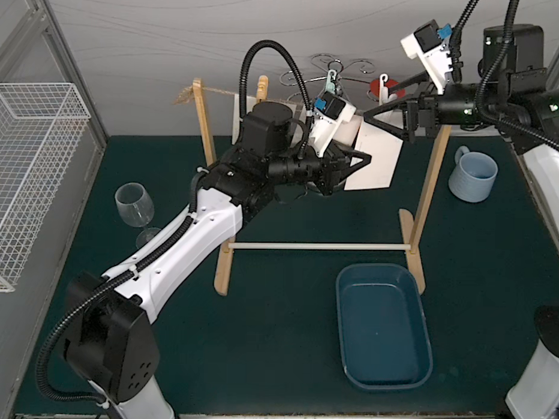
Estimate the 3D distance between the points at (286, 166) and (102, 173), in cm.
71.7
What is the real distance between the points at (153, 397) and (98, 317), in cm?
15.8
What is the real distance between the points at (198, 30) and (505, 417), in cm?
95.3
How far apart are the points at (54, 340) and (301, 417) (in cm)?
52.6
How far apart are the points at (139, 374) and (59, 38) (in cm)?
82.8
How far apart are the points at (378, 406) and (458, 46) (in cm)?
63.6
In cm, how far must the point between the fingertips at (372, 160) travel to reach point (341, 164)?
9.8
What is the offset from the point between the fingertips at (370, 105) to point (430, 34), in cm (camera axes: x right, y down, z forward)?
6.2, -7.5, -10.1
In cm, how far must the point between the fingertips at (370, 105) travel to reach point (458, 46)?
14.9
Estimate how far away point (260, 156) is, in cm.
60.5
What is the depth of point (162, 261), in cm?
48.7
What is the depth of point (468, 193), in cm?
108.9
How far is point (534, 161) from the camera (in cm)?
50.3
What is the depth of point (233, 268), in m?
0.974
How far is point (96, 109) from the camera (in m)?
1.169
